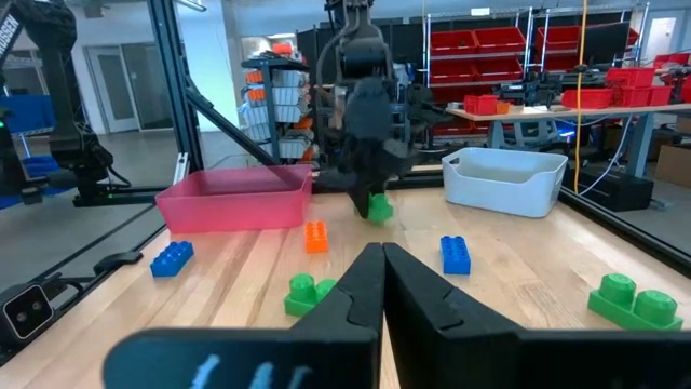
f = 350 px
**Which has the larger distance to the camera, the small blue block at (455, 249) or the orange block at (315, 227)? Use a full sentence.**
Depth comparison of the small blue block at (455, 249) and the orange block at (315, 227): the farther is the orange block.

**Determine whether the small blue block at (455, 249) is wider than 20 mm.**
yes

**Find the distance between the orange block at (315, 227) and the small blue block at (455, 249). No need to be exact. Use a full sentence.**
In the real scene, the orange block at (315, 227) and the small blue block at (455, 249) are separated by 8 in, point to point.

